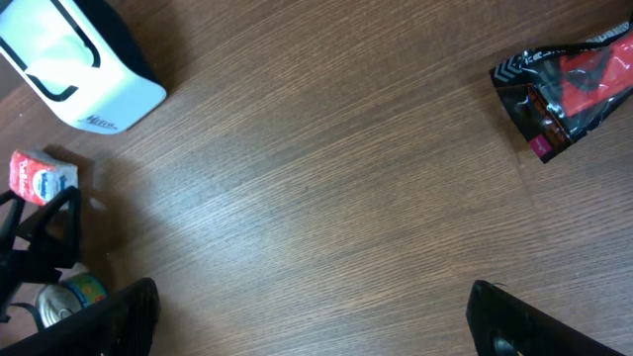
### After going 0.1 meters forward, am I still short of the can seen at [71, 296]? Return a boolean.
true

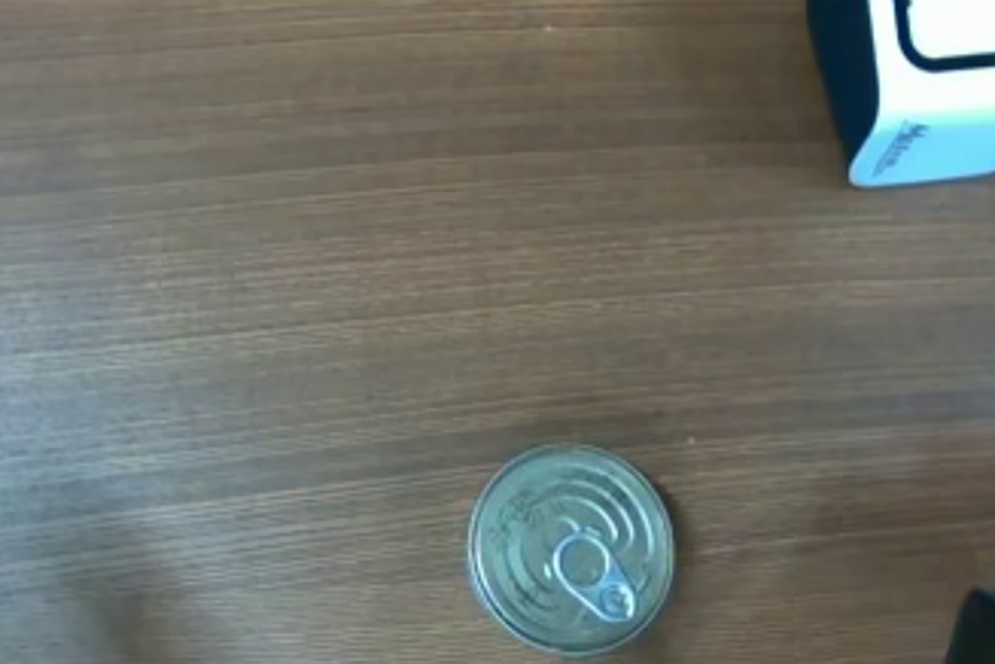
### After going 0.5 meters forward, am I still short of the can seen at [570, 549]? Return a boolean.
false

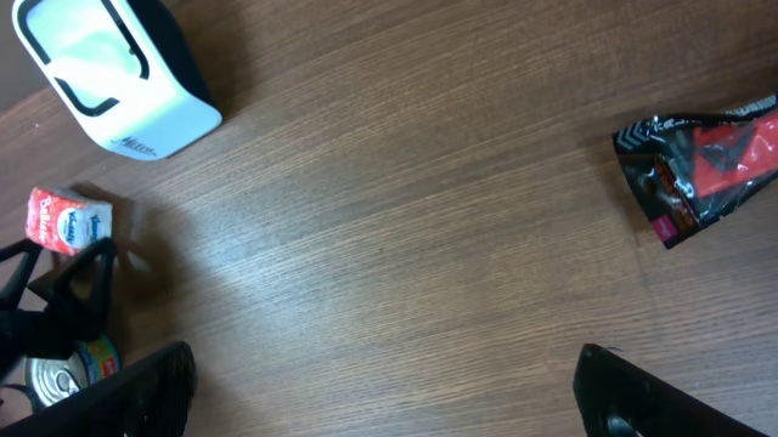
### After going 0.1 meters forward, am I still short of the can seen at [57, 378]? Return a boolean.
true

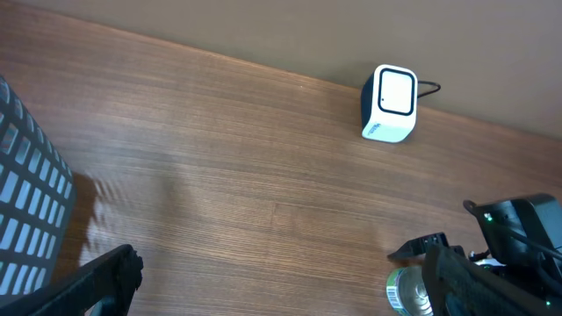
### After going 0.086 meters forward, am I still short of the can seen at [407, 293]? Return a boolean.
true

